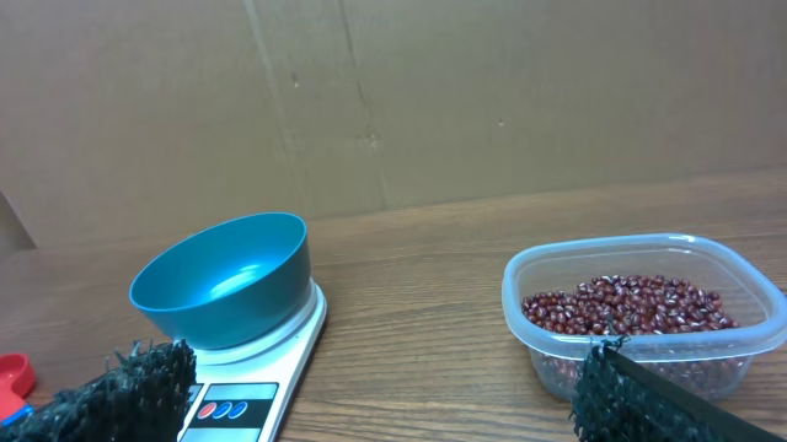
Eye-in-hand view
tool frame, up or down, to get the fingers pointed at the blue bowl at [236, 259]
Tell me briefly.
You'd move down.
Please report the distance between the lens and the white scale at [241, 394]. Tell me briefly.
Maybe 32 cm.
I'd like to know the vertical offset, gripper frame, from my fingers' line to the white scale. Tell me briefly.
It's 19 cm down.
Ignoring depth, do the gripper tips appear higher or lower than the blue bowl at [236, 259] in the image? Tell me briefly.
The gripper tips are lower in the image.
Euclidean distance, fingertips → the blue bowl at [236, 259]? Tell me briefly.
Close to 40 cm.
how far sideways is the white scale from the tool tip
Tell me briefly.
About 12 cm left, I think.
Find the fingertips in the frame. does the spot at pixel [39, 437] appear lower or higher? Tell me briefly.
In the frame, the spot at pixel [39, 437] appears lower than the fingertips.
